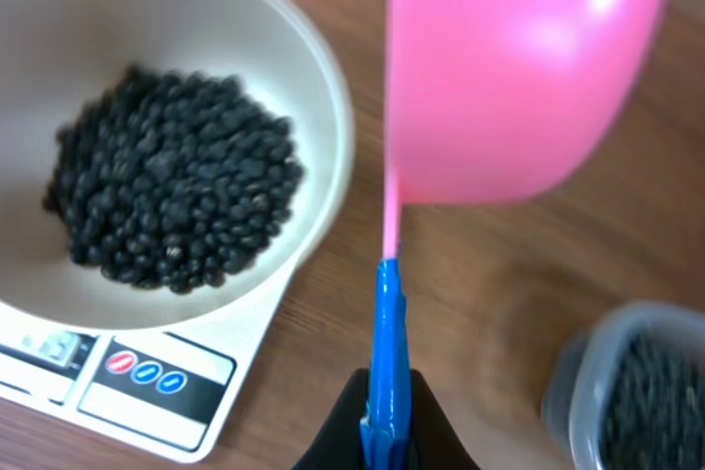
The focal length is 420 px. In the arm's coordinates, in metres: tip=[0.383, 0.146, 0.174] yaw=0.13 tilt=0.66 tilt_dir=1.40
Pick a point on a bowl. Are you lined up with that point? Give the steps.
Bowl: pixel (324, 124)
Where the gripper would land if lowered vertically: (327, 343)
Gap right in the picture ≈ -0.011 m
Gap up in the picture ≈ 0.109 m
Picture right, in the arm's axes = (cos(yaw), sin(yaw)) = (cos(0.13), sin(0.13)) = (0.992, 0.130)
Picture up, in the arm's axes = (-sin(yaw), cos(yaw)) = (-0.130, 0.992)
Move = gap right × picture right + gap up × picture up = -0.011 × (0.992, 0.130) + 0.109 × (-0.130, 0.992) = (-0.025, 0.107) m
Goal = tip + move = (0.383, 0.146) + (-0.025, 0.107) = (0.358, 0.253) m
Distance to move = √((-0.025)² + 0.107²) = 0.110 m
Lined up (within 0.02 m)? 0.110 ≥ 0.02, so no
